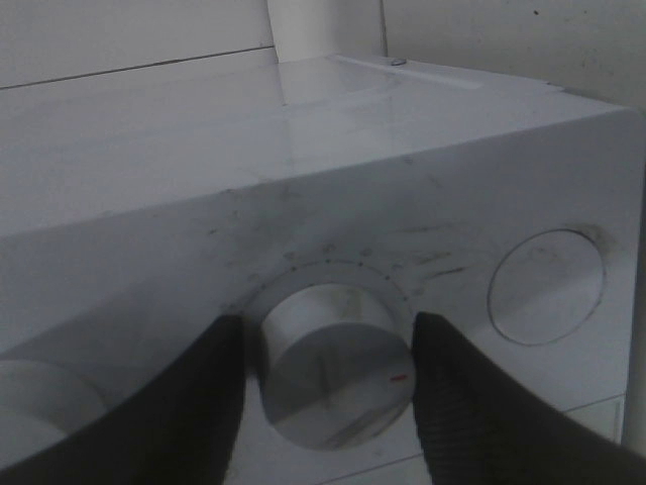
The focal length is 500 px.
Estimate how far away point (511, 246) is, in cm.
13.2
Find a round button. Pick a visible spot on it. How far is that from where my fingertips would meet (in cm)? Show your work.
Where the fingertips would meet: pixel (323, 353), depth ≈ 12.0 cm
Round button: pixel (545, 289), depth ≈ 13.9 cm
Forward = object depth - fingertip depth = 13.9 - 12.0 = 1.9 cm
Right of the fingertips ≈ 6.1 cm
Down from the fingertips ≈ -1.3 cm
Straight-line distance = √(forward² + right² + down²) = √(1.9² + 6.1² + (-1.3)²) = 6.5 cm
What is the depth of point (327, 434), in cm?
11.8
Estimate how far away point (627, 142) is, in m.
0.131
